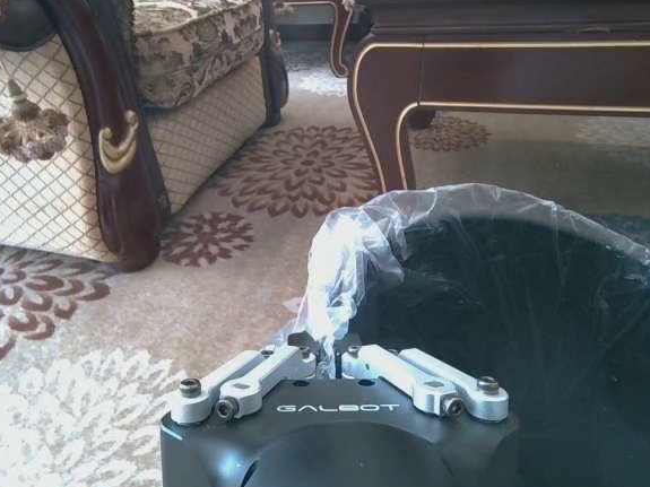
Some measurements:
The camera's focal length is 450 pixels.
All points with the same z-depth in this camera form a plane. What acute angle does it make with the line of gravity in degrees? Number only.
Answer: 36
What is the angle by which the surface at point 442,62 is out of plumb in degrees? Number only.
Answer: 1
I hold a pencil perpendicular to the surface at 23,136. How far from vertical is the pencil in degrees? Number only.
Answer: 39
